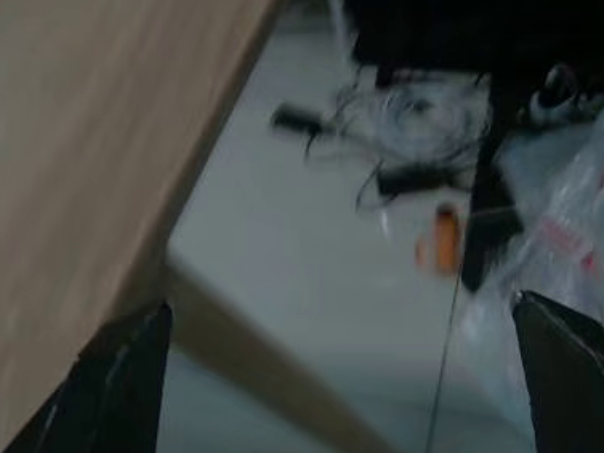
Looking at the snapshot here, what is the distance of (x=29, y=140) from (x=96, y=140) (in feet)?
0.11

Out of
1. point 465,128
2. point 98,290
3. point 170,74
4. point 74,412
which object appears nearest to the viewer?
point 74,412

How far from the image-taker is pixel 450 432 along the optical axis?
0.85m

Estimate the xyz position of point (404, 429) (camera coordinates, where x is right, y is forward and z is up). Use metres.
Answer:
(0.136, 0.869, -0.273)

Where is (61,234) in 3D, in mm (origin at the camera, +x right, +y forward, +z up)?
(-86, 230, -3)

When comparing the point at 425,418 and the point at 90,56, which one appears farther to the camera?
the point at 425,418

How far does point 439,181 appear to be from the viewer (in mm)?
1146

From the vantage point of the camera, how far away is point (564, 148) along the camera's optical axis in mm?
977

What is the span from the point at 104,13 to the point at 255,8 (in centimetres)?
8.5

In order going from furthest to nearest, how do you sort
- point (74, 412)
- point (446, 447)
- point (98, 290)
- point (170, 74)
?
point (446, 447)
point (170, 74)
point (98, 290)
point (74, 412)

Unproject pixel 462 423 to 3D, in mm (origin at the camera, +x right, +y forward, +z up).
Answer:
(211, 860, -261)

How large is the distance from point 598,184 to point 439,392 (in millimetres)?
344

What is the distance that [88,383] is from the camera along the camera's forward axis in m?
0.08

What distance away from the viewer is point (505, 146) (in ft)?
3.70

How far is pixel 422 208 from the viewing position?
1122mm

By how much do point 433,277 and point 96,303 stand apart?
863 mm

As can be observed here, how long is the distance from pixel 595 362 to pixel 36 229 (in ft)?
0.67

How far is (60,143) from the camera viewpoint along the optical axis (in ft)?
0.87

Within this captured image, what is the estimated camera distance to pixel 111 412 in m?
0.08

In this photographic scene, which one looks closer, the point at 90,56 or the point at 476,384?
the point at 90,56

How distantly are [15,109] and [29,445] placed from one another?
0.25m

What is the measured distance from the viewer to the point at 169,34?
0.970ft

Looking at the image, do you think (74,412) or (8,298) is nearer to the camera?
(74,412)
